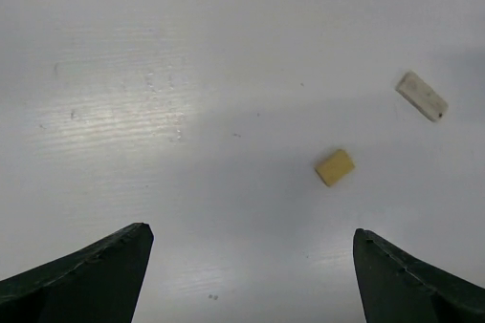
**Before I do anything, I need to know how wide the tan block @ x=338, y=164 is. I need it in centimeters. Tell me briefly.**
Measured across, the tan block @ x=338, y=164 comes to 2.3 cm.

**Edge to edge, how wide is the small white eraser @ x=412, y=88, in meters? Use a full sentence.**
The real width of the small white eraser @ x=412, y=88 is roughly 0.025 m.

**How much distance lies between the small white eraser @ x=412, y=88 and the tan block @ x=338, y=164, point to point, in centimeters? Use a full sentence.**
The tan block @ x=338, y=164 lies at a distance from the small white eraser @ x=412, y=88 of about 10.5 cm.

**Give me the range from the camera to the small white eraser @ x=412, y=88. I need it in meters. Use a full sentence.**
The z-distance from the camera to the small white eraser @ x=412, y=88 is 0.364 m.

